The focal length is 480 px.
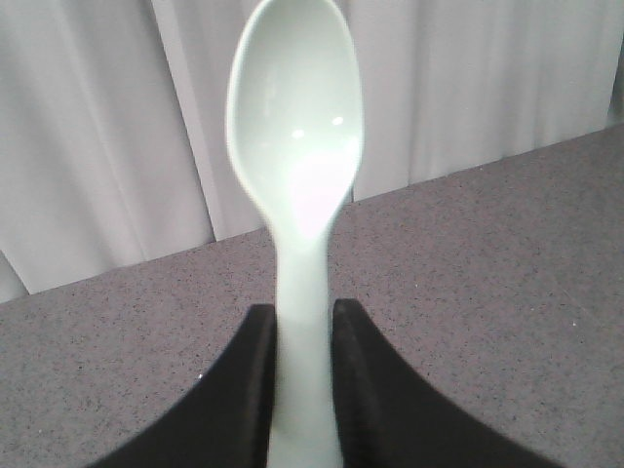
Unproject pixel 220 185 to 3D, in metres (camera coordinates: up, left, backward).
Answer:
(0.040, 0.112, -0.679)

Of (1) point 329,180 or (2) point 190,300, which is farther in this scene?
(2) point 190,300

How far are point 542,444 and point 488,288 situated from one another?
0.194m

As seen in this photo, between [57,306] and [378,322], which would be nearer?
[378,322]

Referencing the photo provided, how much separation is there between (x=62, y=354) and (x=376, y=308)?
0.394 meters

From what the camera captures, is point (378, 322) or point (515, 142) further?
point (515, 142)

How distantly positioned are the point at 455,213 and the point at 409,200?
0.074 metres

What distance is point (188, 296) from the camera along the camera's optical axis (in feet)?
2.140

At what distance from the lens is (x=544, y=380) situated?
0.500 meters

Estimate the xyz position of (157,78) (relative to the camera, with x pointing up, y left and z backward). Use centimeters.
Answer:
(16.3, 17.1, -57.9)

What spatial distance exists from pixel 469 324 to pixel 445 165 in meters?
0.314

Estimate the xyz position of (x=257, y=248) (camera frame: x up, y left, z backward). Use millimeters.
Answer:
(-51, 62, -711)

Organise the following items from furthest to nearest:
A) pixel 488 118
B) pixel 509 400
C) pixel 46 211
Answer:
1. pixel 488 118
2. pixel 46 211
3. pixel 509 400

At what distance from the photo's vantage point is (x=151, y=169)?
2.098 feet

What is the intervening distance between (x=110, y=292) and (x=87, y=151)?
0.200 meters

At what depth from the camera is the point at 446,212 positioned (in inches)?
28.50

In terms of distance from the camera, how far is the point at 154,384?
1.816 feet

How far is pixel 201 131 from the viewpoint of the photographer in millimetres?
618

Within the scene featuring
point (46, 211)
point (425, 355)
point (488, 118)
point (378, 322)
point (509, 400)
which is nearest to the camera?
point (509, 400)

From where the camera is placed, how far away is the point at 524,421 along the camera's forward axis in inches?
18.52

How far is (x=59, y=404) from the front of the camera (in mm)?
549

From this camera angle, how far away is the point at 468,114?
755mm

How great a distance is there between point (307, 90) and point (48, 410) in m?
0.560
